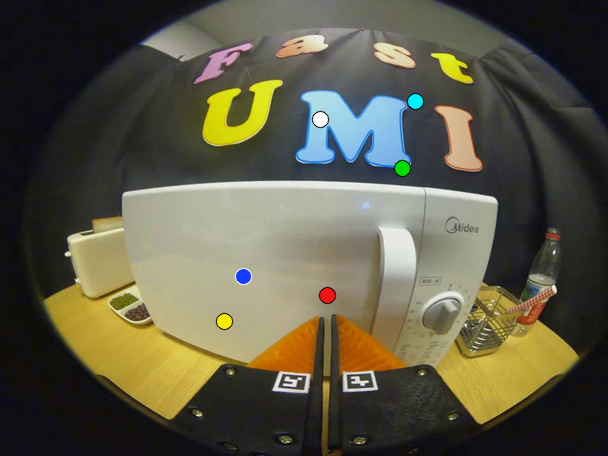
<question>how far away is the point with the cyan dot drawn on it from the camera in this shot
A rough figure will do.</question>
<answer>about 51 cm</answer>
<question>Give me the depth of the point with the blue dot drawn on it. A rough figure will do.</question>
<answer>about 16 cm</answer>
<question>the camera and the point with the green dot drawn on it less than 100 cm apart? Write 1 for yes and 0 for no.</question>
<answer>1</answer>
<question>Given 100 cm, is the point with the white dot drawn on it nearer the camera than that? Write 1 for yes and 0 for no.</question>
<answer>1</answer>
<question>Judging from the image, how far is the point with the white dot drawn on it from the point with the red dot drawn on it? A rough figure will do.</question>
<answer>about 62 cm</answer>
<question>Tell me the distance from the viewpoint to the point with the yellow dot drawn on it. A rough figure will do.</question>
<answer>about 18 cm</answer>
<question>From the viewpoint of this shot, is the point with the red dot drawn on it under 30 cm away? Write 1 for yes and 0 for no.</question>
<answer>1</answer>
